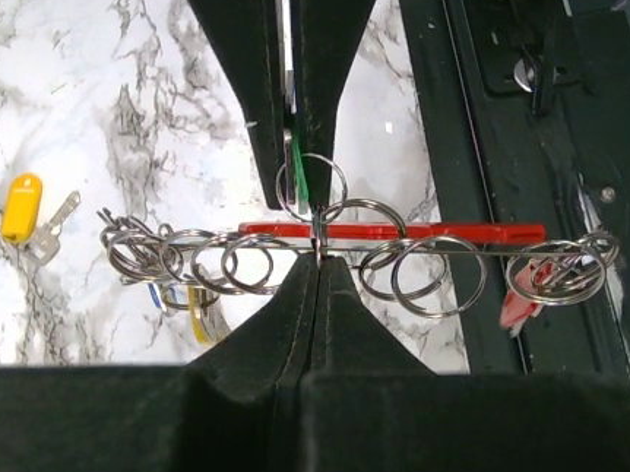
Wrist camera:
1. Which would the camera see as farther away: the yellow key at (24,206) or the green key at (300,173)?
Probably the yellow key.
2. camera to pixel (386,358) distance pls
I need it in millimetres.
I'd estimate 83 millimetres.
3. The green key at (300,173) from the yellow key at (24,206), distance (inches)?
The distance is about 12.5 inches.
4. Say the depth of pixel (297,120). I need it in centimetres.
That's 12.7 centimetres.
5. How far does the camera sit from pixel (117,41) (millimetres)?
It's roughly 421 millimetres from the lens.
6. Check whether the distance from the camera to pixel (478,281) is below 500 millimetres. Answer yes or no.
Yes.
